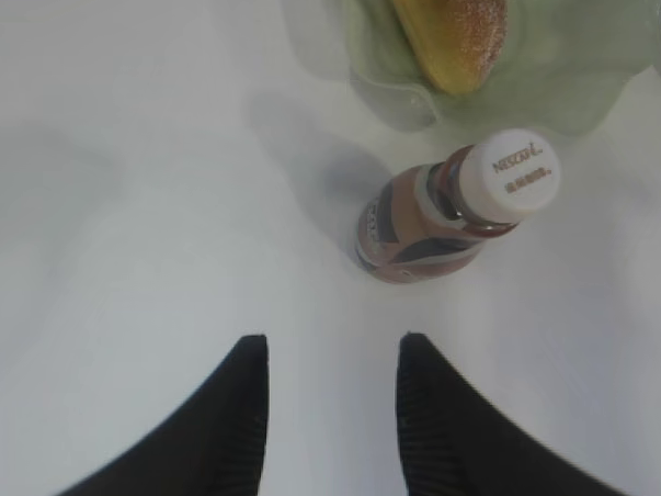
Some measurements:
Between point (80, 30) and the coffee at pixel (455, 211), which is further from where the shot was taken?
point (80, 30)
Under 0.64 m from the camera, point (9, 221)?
yep
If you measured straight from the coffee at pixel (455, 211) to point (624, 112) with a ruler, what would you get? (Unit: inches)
around 10.3 in
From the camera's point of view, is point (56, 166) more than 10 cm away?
yep
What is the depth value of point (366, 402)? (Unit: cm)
around 33.5 cm
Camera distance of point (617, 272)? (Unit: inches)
around 14.8 in
